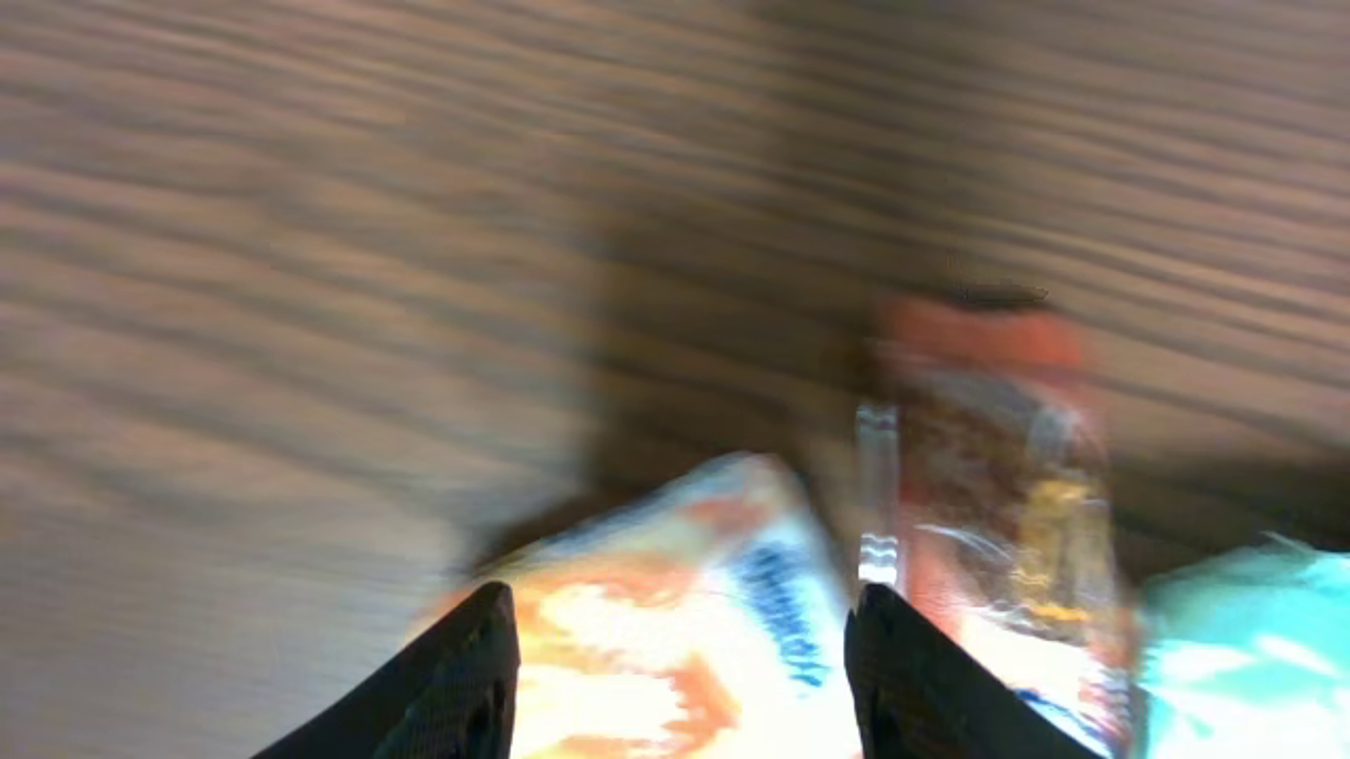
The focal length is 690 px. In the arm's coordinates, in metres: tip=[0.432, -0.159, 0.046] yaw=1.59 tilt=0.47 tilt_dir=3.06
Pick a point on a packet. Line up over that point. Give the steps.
Packet: at (682, 604)
Where the gripper would land: (664, 551)
Gap right in the image ≈ 0.004 m
Gap up in the image ≈ -0.010 m
Image right, in the arm's axes = (cos(yaw), sin(yaw)) = (cos(1.59), sin(1.59)) = (-0.019, 1.000)
Image up, in the arm's axes = (-sin(yaw), cos(yaw)) = (-1.000, -0.019)
Move = gap right * image right + gap up * image up = 0.004 * (-0.019, 1.000) + (-0.010) * (-1.000, -0.019) = (0.010, 0.004) m
New position = tip + move = (0.432, -0.159) + (0.010, 0.004) = (0.442, -0.155) m
Length of the move = sqrt(0.010^2 + 0.004^2) = 0.011 m
Already lined up (within 0.02 m)? 0.011 < 0.02, so yes
